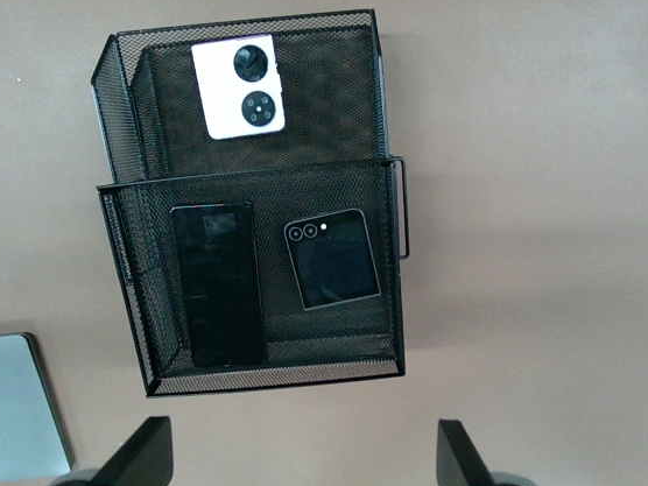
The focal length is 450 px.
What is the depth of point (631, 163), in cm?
51.7
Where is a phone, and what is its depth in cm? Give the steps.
Location: (215, 234)
Edge pixels: (211, 204), (226, 365)
Size in the image = √((226 - 211)² + (365 - 204)²) = 162 px
Physical size ≈ 15.7 cm
Depth = focal length × physical size / size in the image = 450 × 15.7 / 162 = 43.6 cm
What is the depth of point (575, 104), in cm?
49.9
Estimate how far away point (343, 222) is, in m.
0.391
